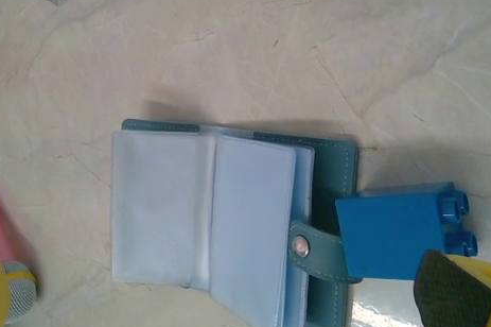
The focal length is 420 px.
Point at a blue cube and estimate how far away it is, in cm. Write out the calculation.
Location: (392, 224)
Edges: (343, 243), (460, 221)
Size in pixels = √((460 - 343)² + (243 - 221)²) = 119 px
Physical size ≈ 4.3 cm
Depth = focal length · physical size / size in pixels = 420 · 4.3 / 119 = 15.2 cm
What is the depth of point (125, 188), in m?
0.260
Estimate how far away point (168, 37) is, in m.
0.282
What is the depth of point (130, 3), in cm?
30.8
